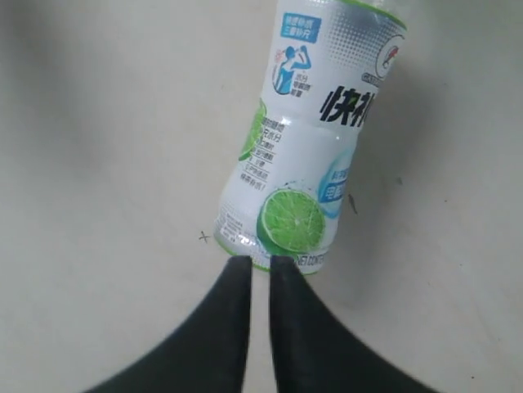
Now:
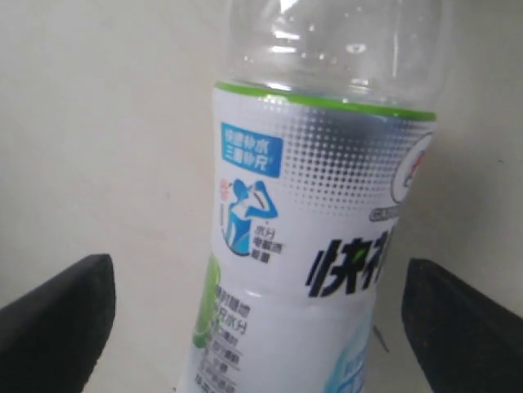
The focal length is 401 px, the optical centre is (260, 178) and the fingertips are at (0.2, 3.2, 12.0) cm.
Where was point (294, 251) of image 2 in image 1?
[316, 90]
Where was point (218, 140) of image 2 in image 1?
[278, 26]
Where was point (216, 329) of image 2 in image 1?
[260, 143]
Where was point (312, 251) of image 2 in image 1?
[327, 91]
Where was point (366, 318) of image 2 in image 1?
[350, 149]
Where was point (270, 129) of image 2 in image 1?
[315, 13]
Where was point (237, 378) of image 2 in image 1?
[270, 168]
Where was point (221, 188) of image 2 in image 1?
[276, 55]
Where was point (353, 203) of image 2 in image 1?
[354, 64]
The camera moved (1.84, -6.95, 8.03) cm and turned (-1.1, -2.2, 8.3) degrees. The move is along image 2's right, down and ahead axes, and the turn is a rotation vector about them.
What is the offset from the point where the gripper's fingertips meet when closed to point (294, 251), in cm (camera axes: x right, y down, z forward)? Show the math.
In image 1: (316, 90)
Lens distortion: small
With the camera's turn undone = (316, 90) rotated by (1.1, 2.2, -8.3) degrees = (318, 73)
Parallax in y = 73 − 251 = -178 px
Pixels from centre = 73 − 178 = -105 px
Depth = (focal length × move down − pixels from centre × move ahead) ÷ parallax = (401 × (-6.95) − (-105) × 8.03) ÷ (-178) = (-2786.95 − (-843.15)) ÷ (-178) = -1943.8 ÷ (-178) = 10.9 cm
Right of the camera = (x − centre x) × depth ÷ focal length = (294 − 260) × 10.9 ÷ 401 = 0.9 cm
Down from the camera = (y − centre y) × depth ÷ focal length = (251 − 178) × 10.9 ÷ 401 = 2.0 cm
From the fingertips = (right, down, depth) − fingertips = (0.9, 2.0, 10.9) − (0.2, 3.2, 12.0) = (0.7, -1.2, -1.1) cm
Between the fingers? maybe
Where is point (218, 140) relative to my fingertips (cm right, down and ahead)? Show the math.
In image 1: (278, 26)
Lens distortion: small
With the camera's turn undone = (278, 26) rotated by (1.1, 2.2, -8.3) degrees = (271, 15)
Parallax in y = 15 − 140 = -125 px
Pixels from centre = 15 − 178 = -163 px
Depth = (focal length × move down − pixels from centre × move ahead) ÷ parallax = (401 × (-6.95) − (-163) × 8.03) ÷ (-125) = (-2786.95 − (-1308.89)) ÷ (-125) = -1478.06 ÷ (-125) = 11.8 cm
Right of the camera = (x − centre x) × depth ÷ focal length = (218 − 260) × 11.8 ÷ 401 = -1.2 cm
Down from the camera = (y − centre y) × depth ÷ focal length = (140 − 178) × 11.8 ÷ 401 = -1.1 cm
From the fingertips = (right, down, depth) − fingertips = (-1.2, -1.1, 11.8) − (0.2, 3.2, 12.0) = (-1.4, -4.3, -0.2) cm
Between the fingers? no
